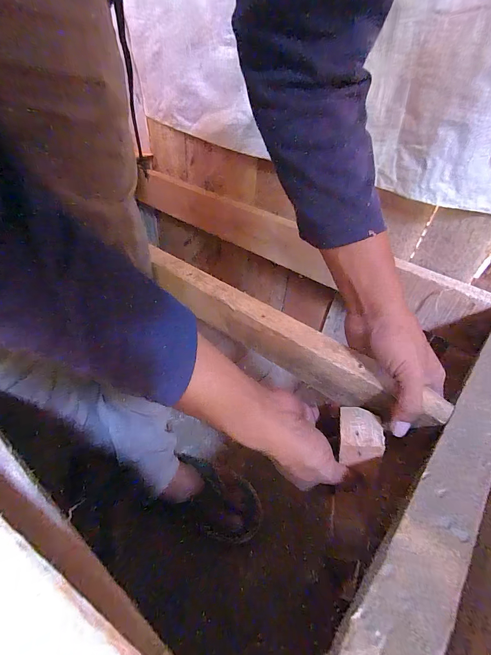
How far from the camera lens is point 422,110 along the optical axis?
1.216ft

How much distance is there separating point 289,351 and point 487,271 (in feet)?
1.088

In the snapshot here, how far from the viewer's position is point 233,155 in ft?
2.106

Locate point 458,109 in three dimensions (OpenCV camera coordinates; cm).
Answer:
(24.2, -24.7, 33.7)

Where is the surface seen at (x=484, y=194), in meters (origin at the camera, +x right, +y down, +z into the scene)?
(0.303, -0.169, 0.378)

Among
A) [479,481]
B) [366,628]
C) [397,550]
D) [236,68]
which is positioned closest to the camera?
[366,628]

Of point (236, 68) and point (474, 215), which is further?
point (236, 68)

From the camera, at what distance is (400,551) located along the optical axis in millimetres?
182

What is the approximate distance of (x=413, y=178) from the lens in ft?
1.327

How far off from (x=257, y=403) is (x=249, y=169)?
0.537m

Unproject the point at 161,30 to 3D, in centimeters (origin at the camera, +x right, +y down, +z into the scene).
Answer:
(-15.7, -56.2, 57.8)

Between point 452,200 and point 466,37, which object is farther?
point 452,200

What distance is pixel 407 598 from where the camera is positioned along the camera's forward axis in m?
0.165

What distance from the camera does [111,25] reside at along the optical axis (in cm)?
33.3

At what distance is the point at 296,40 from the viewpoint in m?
0.225

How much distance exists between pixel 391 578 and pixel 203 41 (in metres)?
0.755

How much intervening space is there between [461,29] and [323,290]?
43.7 centimetres

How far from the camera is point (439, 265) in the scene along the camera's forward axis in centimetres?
46.2

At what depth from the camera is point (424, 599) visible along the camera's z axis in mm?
164

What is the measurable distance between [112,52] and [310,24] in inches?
9.32

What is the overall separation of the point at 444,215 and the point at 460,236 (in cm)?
3.7

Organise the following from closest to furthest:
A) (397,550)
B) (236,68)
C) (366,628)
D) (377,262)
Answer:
(366,628), (397,550), (377,262), (236,68)
